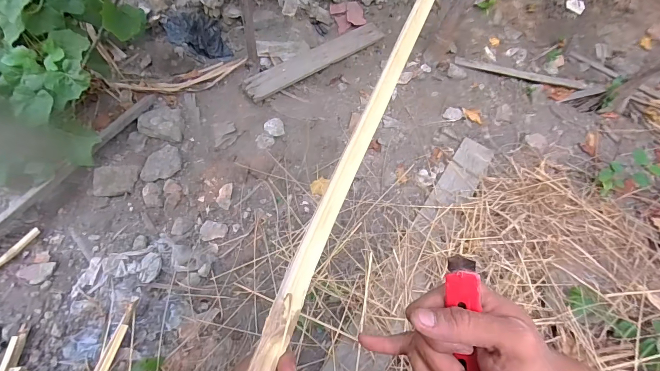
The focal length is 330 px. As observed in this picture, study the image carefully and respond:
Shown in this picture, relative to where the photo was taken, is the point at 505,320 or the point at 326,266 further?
the point at 326,266

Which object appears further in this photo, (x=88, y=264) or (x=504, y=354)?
(x=88, y=264)

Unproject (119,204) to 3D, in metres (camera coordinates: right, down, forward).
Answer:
(-0.573, 0.053, 0.903)

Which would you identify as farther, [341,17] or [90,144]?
[341,17]

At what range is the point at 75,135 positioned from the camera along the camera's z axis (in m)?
0.808

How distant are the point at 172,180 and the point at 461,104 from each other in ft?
3.206

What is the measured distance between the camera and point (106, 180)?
0.907 m

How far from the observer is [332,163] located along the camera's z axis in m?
1.014

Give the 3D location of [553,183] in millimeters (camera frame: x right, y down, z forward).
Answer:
(663, -7, 984)

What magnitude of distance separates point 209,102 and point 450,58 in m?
0.863

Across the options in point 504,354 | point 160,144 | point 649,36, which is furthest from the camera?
point 649,36

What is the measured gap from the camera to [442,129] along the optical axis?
1.120m

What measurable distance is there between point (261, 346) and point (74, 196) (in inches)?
36.98

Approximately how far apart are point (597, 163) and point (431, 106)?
54.4 centimetres

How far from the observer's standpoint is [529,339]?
0.660ft

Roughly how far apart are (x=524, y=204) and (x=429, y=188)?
259 millimetres

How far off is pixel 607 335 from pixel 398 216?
542 mm

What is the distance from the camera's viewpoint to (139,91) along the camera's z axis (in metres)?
1.004

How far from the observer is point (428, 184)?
39.31 inches

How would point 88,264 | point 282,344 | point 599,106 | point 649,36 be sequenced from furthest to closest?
1. point 649,36
2. point 599,106
3. point 88,264
4. point 282,344

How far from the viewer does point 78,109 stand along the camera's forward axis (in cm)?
95.8

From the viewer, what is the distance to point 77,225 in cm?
85.8

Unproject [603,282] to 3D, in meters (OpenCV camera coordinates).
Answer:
(0.643, 0.229, 0.781)
